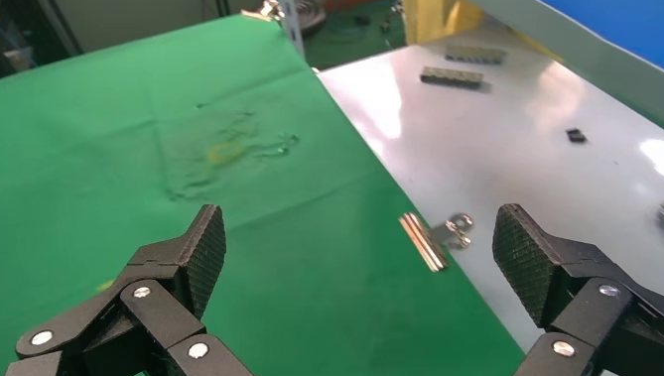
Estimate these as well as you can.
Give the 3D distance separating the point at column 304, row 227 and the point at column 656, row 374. 37 cm
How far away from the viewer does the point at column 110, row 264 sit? 43 cm
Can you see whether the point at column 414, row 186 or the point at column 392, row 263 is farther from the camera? The point at column 414, row 186
